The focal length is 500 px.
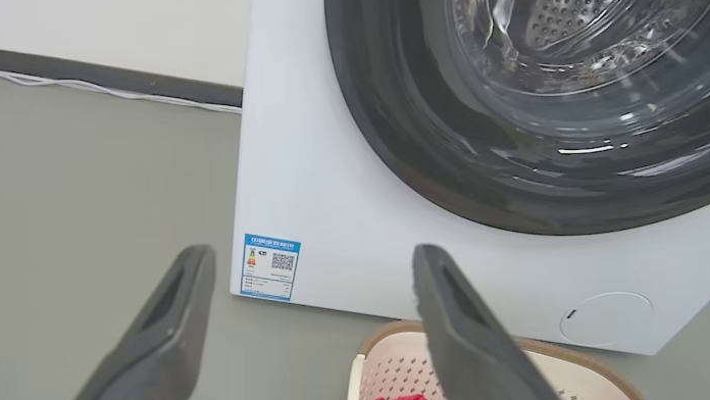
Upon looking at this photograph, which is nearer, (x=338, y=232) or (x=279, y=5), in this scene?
(x=279, y=5)

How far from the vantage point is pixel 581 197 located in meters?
0.555

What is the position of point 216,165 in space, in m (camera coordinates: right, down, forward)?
(-0.283, -0.070, 0.999)

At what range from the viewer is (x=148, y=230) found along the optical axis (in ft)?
2.638

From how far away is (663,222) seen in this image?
600 millimetres

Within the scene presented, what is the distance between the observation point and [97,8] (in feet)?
3.698

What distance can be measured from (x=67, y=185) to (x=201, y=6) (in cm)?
52.0

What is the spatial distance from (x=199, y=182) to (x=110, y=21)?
0.517m

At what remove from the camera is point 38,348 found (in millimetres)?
590

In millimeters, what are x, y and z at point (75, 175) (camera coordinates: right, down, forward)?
(-511, -47, 878)

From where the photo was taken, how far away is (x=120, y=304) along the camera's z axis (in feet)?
2.204

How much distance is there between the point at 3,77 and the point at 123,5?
32.5cm

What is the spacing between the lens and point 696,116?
1.706 feet

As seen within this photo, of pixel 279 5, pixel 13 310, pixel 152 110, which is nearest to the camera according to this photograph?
pixel 279 5

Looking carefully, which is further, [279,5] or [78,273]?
[78,273]

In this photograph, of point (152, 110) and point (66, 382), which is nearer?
point (66, 382)

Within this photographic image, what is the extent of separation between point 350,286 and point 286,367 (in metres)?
0.139

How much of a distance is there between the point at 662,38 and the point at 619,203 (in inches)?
6.71

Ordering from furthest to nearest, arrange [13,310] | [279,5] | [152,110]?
[152,110]
[13,310]
[279,5]

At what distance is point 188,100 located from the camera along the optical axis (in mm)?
1216

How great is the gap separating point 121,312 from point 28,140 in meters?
0.497

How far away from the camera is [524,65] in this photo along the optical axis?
51.5cm

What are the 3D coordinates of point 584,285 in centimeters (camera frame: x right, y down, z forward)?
(29.7, 11.2, 66.8)
